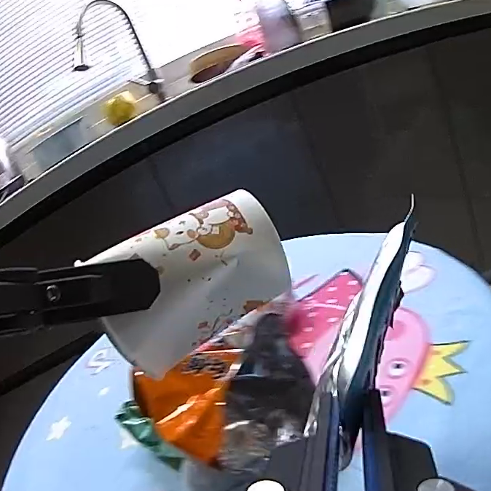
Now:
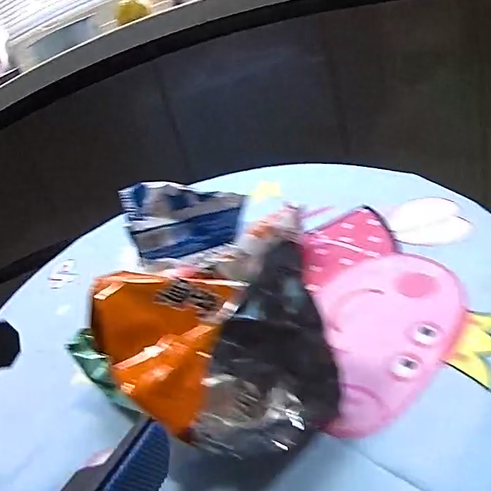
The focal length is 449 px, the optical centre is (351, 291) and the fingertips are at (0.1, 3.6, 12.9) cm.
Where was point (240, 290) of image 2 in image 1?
[241, 355]
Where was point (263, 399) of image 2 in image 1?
[273, 435]
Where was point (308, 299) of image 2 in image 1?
[297, 355]
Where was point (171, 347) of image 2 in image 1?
[196, 403]
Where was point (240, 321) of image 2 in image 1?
[249, 379]
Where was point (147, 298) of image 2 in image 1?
[175, 370]
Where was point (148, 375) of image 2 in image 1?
[182, 426]
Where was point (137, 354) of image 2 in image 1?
[172, 412]
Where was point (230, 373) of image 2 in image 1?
[245, 419]
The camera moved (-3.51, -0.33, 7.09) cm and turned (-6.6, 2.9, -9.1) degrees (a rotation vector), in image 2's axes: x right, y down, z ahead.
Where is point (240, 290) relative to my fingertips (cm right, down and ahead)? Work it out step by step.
In image 1: (241, 355)
Lens distortion: too large to triangulate
Estimated depth ~ 19.5 cm
Right of the camera ~ -5.0 cm
Down from the camera ~ -0.1 cm
Offset = (right, down, depth) - fingertips = (-5.0, -0.1, 19.5) - (0.1, 3.6, 12.9) = (-5.1, -3.7, 6.6) cm
Would closing now pinch that exact spot? no
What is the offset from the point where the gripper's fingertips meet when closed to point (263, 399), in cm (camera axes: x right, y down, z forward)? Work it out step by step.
In image 1: (273, 435)
Lens distortion: too large to triangulate
Estimated depth ~ 20.2 cm
Right of the camera ~ -4.1 cm
Down from the camera ~ 5.0 cm
Offset = (right, down, depth) - fingertips = (-4.1, 5.0, 20.2) - (0.1, 3.6, 12.9) = (-4.2, 1.4, 7.3) cm
Would closing now pinch that exact spot? no
